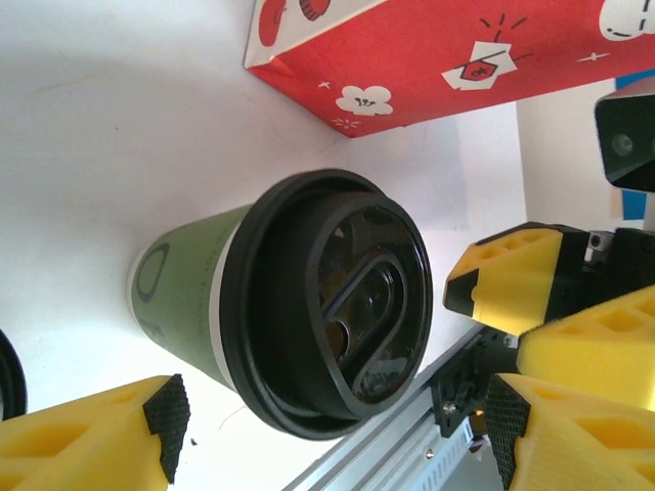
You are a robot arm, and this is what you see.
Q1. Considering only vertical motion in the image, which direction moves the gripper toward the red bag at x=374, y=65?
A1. Up.

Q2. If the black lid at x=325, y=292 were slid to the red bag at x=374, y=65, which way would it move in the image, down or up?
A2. Up.

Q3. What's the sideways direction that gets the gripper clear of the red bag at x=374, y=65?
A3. Left.

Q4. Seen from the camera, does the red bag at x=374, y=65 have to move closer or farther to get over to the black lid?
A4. Closer.

